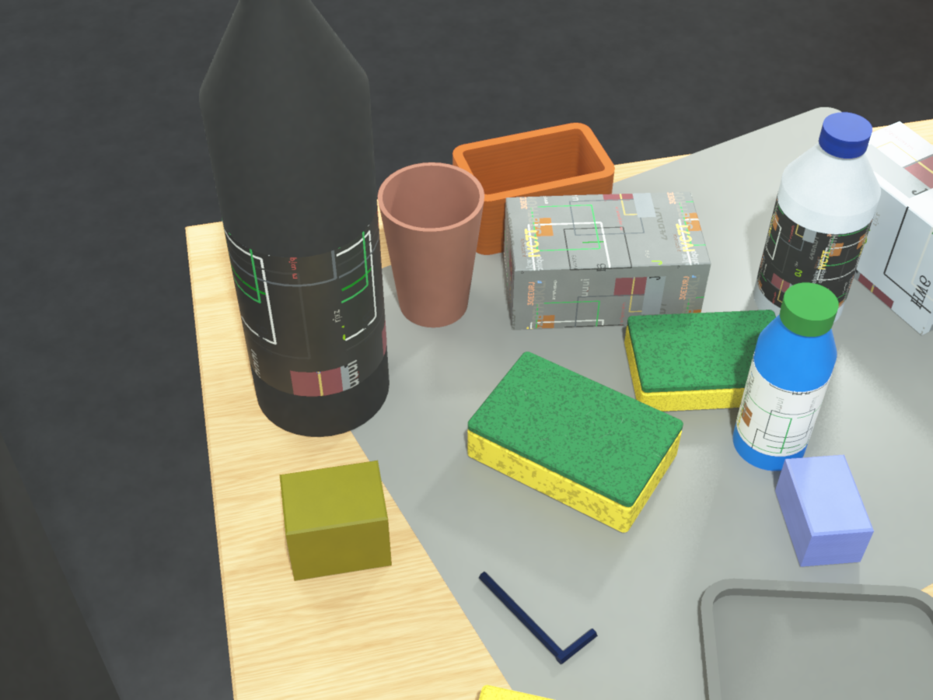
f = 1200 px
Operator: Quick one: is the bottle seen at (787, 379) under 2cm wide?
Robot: Nope.
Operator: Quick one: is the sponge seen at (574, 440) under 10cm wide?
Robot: Yep.
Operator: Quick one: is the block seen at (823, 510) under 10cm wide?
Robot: Yep.
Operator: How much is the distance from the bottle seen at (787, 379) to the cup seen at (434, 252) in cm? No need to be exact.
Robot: 23cm.
